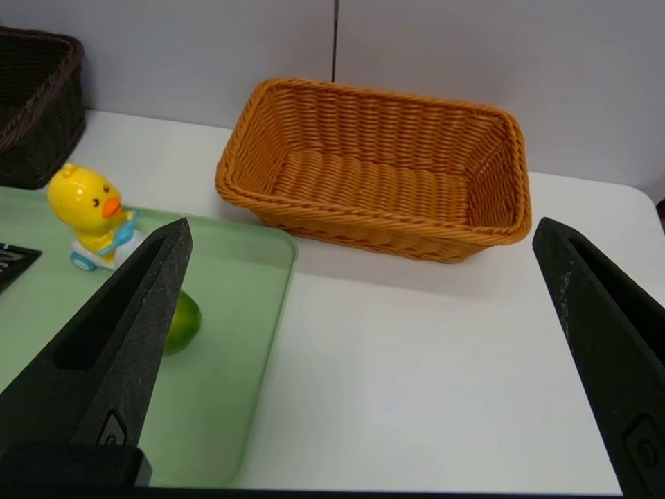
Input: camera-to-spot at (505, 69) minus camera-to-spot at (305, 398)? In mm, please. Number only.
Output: 89
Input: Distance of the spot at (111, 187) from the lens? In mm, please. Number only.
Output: 391
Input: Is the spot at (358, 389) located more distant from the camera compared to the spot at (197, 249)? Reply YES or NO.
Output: NO
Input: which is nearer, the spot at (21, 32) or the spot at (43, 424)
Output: spot at (43, 424)
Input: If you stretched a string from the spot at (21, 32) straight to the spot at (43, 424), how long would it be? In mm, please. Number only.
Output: 632
